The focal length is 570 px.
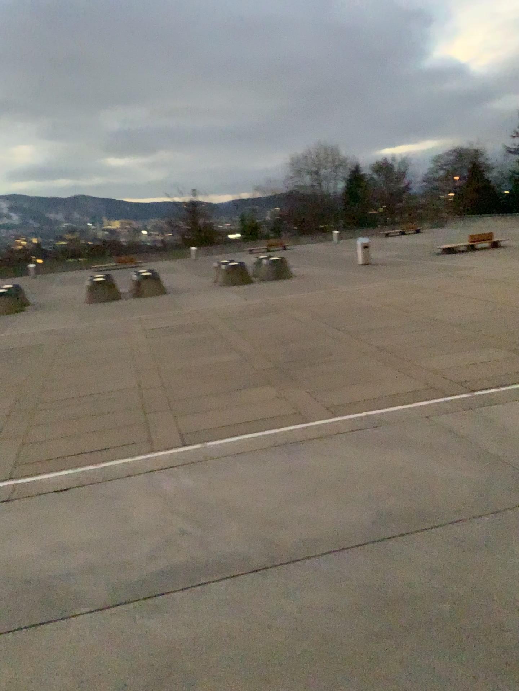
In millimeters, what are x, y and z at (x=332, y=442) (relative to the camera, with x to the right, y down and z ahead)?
(536, 758, 4156)

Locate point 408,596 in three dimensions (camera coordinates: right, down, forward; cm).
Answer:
(62, 108, 239)

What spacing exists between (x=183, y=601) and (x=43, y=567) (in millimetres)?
847

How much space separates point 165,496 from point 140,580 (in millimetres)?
865

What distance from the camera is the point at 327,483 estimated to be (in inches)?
138

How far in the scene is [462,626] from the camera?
2203 mm

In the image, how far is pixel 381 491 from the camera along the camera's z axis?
3.32m

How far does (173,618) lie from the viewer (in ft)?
7.92

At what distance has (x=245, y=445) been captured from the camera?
427cm

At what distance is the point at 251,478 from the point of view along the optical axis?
3686mm

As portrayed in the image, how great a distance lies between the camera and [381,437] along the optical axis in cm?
413

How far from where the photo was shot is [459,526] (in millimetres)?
2861

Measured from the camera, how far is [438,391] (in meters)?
4.90

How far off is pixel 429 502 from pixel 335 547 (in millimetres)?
664

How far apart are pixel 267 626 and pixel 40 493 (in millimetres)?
2051

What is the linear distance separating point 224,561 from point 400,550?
839 mm

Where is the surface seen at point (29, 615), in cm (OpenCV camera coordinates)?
(-100, 122, 253)
